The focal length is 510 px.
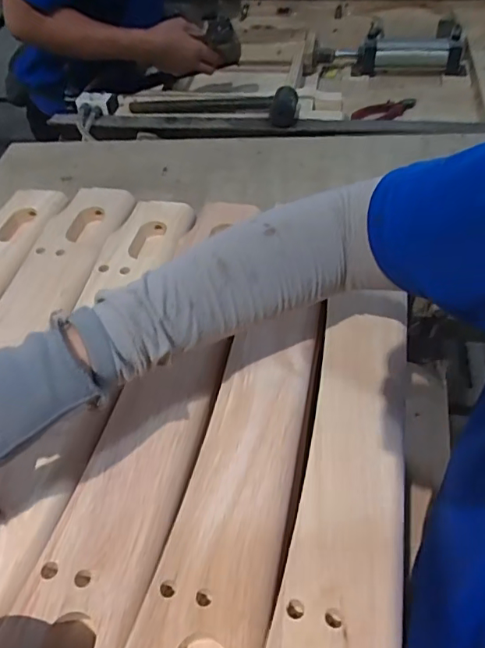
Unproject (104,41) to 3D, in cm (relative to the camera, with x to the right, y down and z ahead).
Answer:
(-26.1, -53.5, 97.7)

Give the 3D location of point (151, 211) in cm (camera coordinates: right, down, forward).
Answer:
(-9.7, -12.0, 55.1)

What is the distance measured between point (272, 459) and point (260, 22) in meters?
1.278

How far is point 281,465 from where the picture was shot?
349 millimetres

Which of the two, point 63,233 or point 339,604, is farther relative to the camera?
point 63,233

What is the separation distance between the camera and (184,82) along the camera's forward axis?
1101mm

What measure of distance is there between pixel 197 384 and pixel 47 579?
16.2 cm

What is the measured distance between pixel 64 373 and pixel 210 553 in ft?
0.484

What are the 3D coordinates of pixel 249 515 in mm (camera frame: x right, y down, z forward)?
(5, 123, 330)

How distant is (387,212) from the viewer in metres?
0.307

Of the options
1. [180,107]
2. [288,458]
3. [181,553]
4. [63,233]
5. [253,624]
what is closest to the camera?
[253,624]

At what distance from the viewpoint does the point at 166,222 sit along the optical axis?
541 mm

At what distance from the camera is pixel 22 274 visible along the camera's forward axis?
50.3 centimetres

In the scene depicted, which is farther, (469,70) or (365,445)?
(469,70)

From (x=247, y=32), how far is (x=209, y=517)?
127.1 cm

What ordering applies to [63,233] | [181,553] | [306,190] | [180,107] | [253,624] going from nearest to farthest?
[253,624]
[181,553]
[63,233]
[306,190]
[180,107]

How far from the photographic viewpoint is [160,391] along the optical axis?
1.285ft

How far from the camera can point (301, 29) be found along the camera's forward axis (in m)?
1.261

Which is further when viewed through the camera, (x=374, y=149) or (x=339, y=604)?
(x=374, y=149)

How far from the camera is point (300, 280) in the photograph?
0.330 metres

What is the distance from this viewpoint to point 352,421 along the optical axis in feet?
1.211

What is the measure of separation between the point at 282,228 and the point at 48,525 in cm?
24.3

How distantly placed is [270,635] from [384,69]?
1254mm
